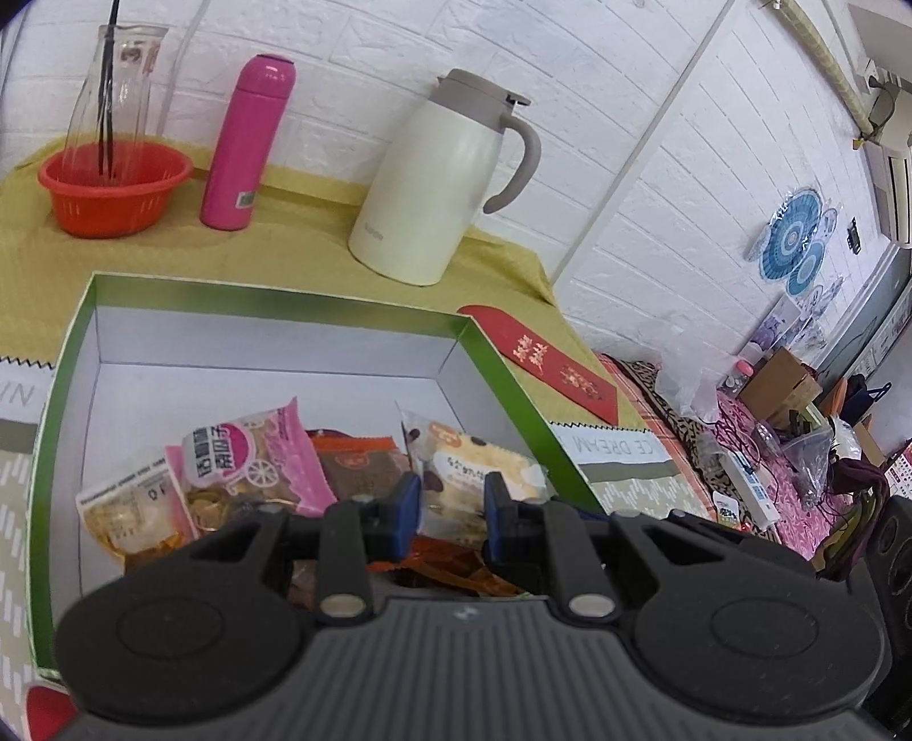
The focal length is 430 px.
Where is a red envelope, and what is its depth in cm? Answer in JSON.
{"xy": [542, 359], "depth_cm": 49.7}
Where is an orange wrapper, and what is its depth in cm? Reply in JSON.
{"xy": [445, 565], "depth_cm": 18.0}
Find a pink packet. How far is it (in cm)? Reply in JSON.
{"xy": [268, 456], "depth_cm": 17.4}
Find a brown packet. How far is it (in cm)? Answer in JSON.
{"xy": [359, 468], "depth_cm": 20.6}
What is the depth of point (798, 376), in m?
1.10
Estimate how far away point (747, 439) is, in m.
0.98
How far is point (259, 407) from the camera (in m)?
0.25
